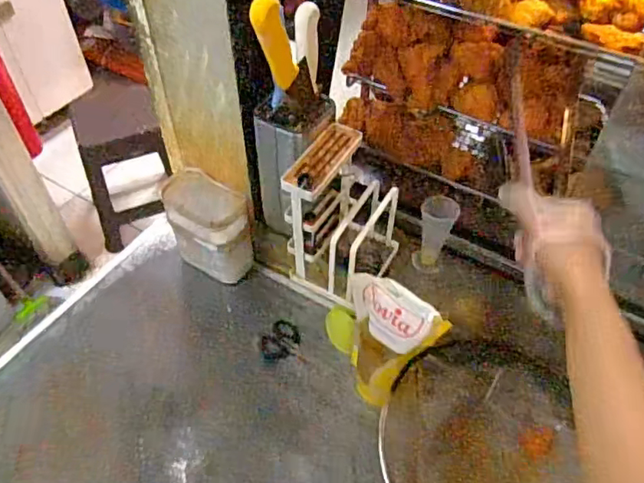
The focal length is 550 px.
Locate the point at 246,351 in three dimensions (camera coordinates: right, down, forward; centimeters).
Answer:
(-12.4, 18.0, 89.6)

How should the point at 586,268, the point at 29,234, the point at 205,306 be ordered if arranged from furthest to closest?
1. the point at 29,234
2. the point at 205,306
3. the point at 586,268

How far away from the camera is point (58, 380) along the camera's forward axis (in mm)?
838

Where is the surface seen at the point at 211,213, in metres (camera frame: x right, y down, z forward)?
(-0.182, -0.046, 0.897)

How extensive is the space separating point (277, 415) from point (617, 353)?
0.499 m

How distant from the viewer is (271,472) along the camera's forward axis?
778 mm

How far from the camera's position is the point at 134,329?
91.1 centimetres

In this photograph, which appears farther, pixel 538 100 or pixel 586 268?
pixel 538 100

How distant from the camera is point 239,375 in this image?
868 millimetres

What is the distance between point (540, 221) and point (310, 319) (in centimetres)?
47.4

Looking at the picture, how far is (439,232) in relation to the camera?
86.5 centimetres

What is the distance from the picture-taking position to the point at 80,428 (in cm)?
79.2

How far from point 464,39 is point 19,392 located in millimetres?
870

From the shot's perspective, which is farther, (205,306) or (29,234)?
(29,234)

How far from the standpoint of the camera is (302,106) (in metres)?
0.773

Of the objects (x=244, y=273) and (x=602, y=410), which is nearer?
(x=602, y=410)

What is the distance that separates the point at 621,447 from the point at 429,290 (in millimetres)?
444

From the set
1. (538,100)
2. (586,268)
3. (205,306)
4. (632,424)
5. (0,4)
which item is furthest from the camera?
(0,4)

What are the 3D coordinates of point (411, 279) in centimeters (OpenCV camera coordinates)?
(14.8, 6.2, 90.8)

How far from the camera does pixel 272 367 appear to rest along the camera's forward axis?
0.878 m

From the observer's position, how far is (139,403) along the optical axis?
820 millimetres

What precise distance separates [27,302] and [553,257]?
177.9 centimetres

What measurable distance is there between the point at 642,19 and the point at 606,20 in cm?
4.4
